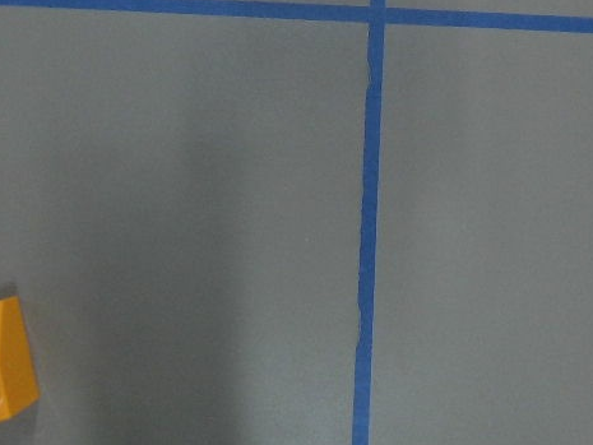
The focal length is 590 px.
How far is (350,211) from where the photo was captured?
1.192ft

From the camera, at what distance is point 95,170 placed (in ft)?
1.193

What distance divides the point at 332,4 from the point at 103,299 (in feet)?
0.753

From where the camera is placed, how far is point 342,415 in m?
0.365

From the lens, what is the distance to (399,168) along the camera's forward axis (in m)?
0.363

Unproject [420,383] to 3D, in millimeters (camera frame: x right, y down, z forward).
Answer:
(76, 98, 365)

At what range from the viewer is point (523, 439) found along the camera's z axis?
1.199 feet

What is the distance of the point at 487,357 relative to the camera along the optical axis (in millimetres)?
365

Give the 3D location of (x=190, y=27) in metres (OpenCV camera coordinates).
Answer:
(-0.066, -0.121, 0.362)

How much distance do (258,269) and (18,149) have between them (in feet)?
0.536

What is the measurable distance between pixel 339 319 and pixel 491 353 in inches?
3.78

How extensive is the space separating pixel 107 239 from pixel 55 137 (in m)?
0.070

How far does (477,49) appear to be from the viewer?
0.361 meters

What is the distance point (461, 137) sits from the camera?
1.189 feet

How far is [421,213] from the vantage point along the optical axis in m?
0.363

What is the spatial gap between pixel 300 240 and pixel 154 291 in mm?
93

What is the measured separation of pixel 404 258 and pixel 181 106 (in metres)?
0.166

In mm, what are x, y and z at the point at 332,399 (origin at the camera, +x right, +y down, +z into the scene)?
(22, 108, 365)
